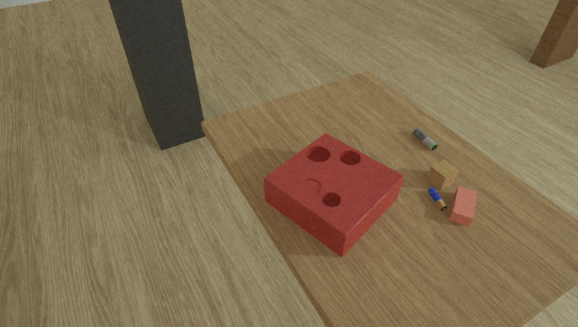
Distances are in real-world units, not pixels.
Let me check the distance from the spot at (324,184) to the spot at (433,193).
0.228 metres
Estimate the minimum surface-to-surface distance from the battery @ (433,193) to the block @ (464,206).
0.009 metres
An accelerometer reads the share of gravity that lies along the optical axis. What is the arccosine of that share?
47°
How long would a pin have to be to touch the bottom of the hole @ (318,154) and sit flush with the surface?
0.022 metres
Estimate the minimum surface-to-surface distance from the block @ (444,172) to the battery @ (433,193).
0.014 metres
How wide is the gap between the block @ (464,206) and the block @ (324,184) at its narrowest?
0.102 metres
